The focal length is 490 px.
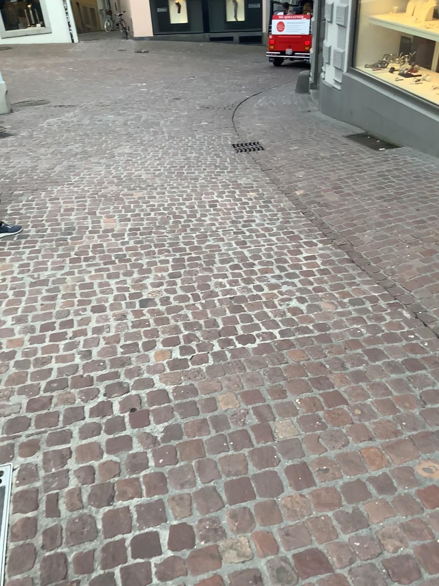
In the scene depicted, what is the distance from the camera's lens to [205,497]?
5.60ft

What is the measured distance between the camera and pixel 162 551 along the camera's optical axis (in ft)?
5.03

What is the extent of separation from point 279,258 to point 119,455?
1.91 m

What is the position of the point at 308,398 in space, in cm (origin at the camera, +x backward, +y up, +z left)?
(-214, -49, -40)

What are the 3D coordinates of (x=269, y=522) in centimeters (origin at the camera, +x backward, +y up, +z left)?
(-162, -78, -17)

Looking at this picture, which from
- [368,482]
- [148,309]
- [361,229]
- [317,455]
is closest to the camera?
[368,482]

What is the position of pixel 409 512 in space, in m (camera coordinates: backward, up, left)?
(-1.63, -0.76, -0.64)

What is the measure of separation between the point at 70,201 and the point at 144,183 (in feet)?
2.60

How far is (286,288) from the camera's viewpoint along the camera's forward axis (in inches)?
119

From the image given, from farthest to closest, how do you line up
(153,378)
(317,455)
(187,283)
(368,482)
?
(187,283)
(153,378)
(317,455)
(368,482)

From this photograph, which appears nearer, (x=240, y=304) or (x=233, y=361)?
(x=233, y=361)

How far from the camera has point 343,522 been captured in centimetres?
161

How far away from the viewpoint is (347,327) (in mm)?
2621

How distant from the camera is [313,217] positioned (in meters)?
4.05

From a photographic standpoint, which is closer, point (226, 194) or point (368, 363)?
point (368, 363)

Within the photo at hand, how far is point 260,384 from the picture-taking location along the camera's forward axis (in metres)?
2.23

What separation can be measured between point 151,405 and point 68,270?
1.53 m

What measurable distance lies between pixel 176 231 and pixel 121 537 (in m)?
2.62

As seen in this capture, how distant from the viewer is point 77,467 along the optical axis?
183 cm

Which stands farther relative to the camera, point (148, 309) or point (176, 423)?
point (148, 309)

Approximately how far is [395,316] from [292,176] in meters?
2.65

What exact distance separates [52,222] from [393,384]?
3.04 m

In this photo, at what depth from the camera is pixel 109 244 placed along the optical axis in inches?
144
